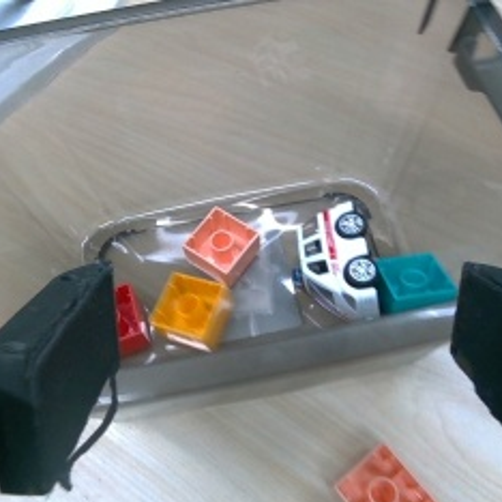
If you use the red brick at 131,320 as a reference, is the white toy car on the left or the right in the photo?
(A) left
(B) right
(B)
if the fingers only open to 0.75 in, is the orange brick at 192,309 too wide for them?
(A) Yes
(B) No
(A)
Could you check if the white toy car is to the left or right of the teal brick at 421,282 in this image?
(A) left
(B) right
(A)
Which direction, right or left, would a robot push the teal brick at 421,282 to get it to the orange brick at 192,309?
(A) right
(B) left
(B)
